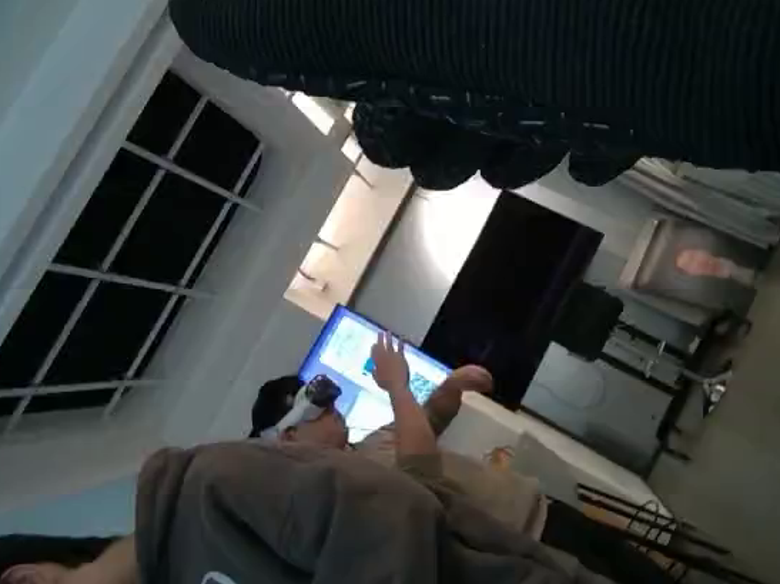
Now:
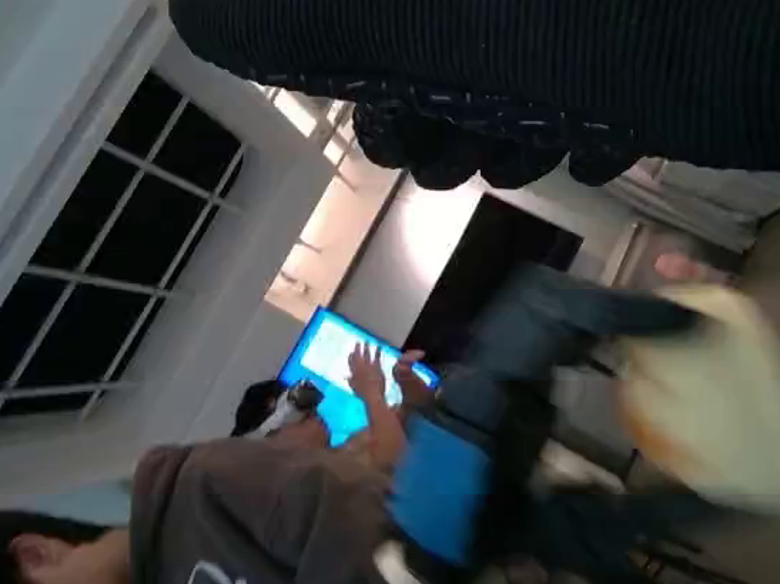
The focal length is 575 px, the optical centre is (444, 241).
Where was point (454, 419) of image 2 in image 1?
moved
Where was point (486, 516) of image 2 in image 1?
moved
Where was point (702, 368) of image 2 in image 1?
moved
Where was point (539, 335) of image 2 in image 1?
moved
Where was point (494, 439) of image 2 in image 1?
moved
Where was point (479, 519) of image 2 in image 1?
moved
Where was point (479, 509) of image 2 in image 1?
moved
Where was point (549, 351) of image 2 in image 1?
moved
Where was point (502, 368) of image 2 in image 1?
moved
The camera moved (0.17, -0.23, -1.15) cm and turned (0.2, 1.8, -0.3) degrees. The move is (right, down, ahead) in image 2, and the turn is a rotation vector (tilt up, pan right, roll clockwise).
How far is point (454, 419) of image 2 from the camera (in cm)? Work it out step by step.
Same point in image 1: it moved, so can't triangulate
Depth by eye ≈ 20.7 cm
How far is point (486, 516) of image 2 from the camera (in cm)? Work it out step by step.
Same point in image 1: it moved, so can't triangulate
Depth by eye ≈ 20.8 cm
